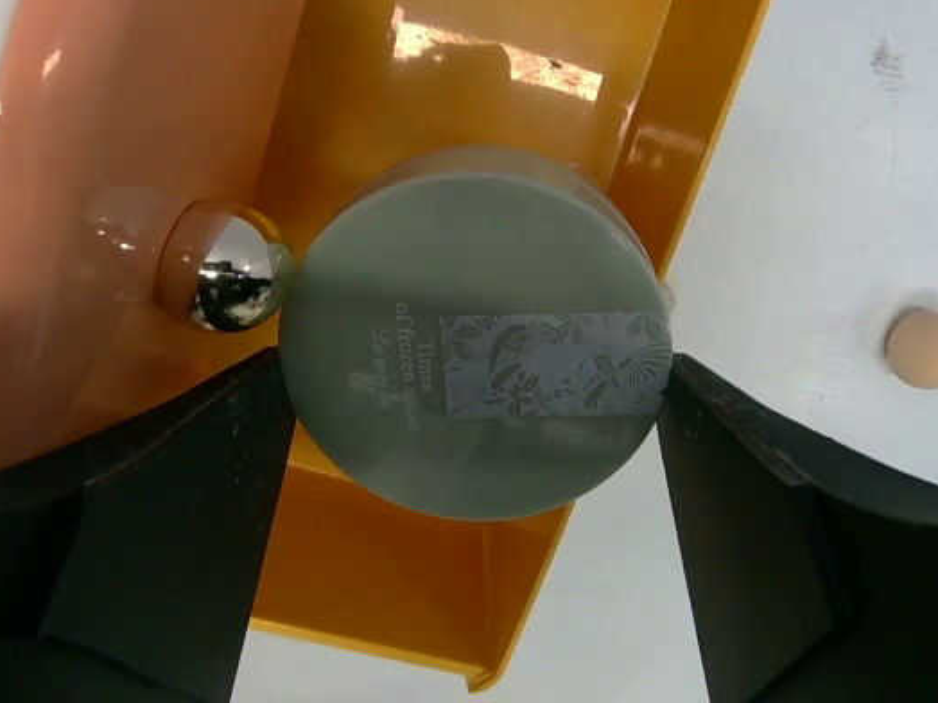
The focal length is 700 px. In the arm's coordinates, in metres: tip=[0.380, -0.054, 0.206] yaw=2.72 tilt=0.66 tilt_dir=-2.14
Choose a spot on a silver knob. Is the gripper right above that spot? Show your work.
Silver knob: at (226, 259)
Going straight down, the gripper lands at: (477, 362)
Gap right in the picture ≈ -0.043 m
Gap up in the picture ≈ 0.028 m
Picture right, in the arm's axes = (cos(yaw), sin(yaw)) = (cos(2.72), sin(2.72)) = (-0.912, 0.409)
Picture up, in the arm's axes = (-sin(yaw), cos(yaw)) = (-0.409, -0.912)
Move = gap right · picture right + gap up · picture up = -0.043 · (-0.912, 0.409) + 0.028 · (-0.409, -0.912) = (0.028, -0.043) m
New position = tip + move = (0.380, -0.054) + (0.028, -0.043) = (0.408, -0.097) m
Distance to move = √(0.028² + (-0.043)²) = 0.051 m
Lined up (within 0.02 m)? 0.051 ≥ 0.02, so no
